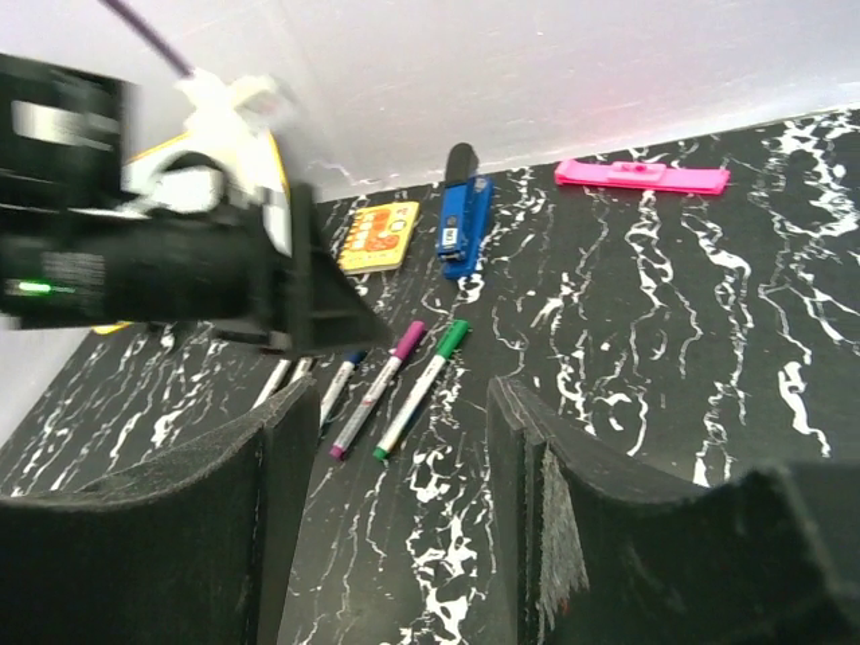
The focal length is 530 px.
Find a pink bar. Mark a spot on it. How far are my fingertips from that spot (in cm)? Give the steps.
Where the fingertips would meet: pixel (402, 387), depth: about 14.9 cm
Pink bar: pixel (622, 174), depth: about 51.1 cm
Forward = object depth - fingertip depth = 51.1 - 14.9 = 36.2 cm
Right of the fingertips: about 19.4 cm
Down from the fingertips: about -16.6 cm
Total distance = sqrt(forward^2 + right^2 + down^2) = sqrt(36.2^2 + 19.4^2 + (-16.6)^2) = 44.3 cm
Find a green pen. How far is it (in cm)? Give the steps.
Location: (458, 329)
Edges: (376, 458), (464, 320)
Size in pixels = sqrt((464 - 376)^2 + (458 - 320)^2) = 164 px
Real size: about 14.0 cm
Depth = focal length * real size / size in pixels = 530 * 14.0 / 164 = 45.2 cm
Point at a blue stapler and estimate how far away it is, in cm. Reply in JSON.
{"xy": [466, 195], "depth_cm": 52.9}
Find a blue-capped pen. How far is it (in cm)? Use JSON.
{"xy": [351, 363], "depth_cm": 48.7}
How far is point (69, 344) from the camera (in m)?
0.720
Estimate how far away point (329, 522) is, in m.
0.399
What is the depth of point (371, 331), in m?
0.343
